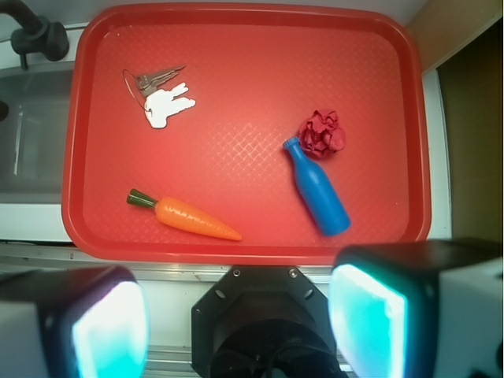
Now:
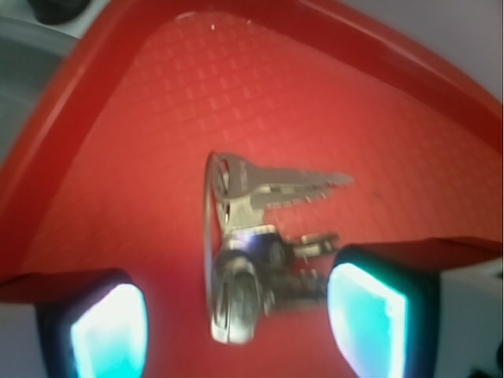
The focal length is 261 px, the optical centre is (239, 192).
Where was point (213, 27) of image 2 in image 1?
[118, 34]
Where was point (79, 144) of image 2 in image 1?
[91, 92]
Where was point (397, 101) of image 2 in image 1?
[195, 28]
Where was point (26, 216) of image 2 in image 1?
[83, 117]
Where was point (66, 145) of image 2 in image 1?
[87, 93]
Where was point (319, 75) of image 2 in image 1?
[162, 34]
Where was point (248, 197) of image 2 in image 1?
[150, 84]
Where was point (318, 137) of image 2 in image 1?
[168, 55]
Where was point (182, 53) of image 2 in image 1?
[111, 49]
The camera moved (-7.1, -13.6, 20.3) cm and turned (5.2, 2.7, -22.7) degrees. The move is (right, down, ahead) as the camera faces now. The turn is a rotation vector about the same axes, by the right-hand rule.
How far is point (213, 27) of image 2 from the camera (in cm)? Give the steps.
Match in image 1: (118, 34)
Lens distortion: too large to triangulate
Depth by eye: about 12.2 cm
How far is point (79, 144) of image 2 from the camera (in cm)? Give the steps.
Match in image 1: (91, 92)
Lens distortion: too large to triangulate
Depth by eye: about 10.4 cm
